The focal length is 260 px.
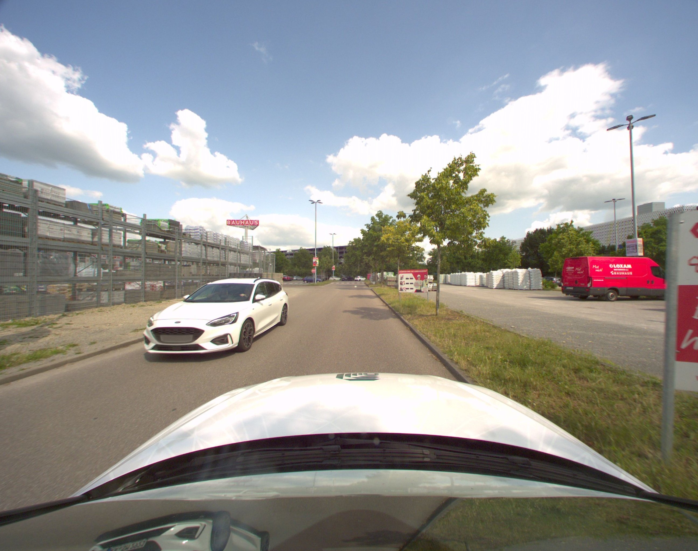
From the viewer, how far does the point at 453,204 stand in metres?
8.19

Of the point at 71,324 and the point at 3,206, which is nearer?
the point at 71,324

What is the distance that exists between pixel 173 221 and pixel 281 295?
12.5 meters

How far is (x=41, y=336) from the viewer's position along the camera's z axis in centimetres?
626

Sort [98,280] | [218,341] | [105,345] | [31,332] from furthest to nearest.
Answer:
[98,280]
[31,332]
[105,345]
[218,341]

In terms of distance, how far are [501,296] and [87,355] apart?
68.2ft

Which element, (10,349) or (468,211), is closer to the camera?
(10,349)

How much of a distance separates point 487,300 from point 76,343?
17.2 metres

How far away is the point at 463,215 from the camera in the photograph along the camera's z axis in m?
6.70

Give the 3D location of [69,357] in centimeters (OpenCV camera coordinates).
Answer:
(-503, 146, 462)

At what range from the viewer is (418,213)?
8175 millimetres

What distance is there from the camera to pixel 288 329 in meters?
7.47

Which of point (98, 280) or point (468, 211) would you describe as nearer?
point (468, 211)

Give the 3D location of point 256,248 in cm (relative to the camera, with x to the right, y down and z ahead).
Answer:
(-1167, -296, 3117)

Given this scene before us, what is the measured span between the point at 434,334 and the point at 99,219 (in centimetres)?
1374

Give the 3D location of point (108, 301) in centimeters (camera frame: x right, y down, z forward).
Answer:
(-1016, 112, 1081)

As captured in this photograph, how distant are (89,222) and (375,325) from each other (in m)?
13.3

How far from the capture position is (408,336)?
20.8 ft

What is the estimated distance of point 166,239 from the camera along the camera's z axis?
16.4m

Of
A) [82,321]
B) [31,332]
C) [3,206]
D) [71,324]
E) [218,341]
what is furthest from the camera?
[3,206]

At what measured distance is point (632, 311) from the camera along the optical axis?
1099 cm

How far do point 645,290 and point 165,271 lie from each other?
2716 cm

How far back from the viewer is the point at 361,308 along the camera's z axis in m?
11.7
